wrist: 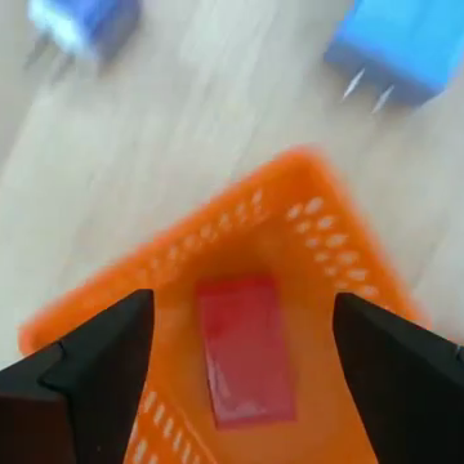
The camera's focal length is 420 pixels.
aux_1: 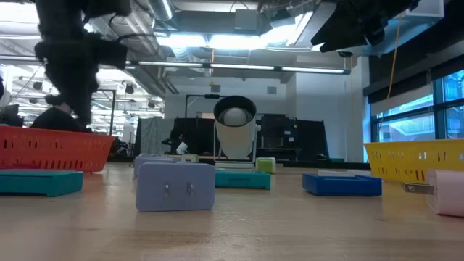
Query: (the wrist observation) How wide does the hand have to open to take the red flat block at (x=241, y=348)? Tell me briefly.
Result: 3.2 cm wide.
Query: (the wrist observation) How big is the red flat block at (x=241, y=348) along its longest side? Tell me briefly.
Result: It comes to about 5.7 cm.
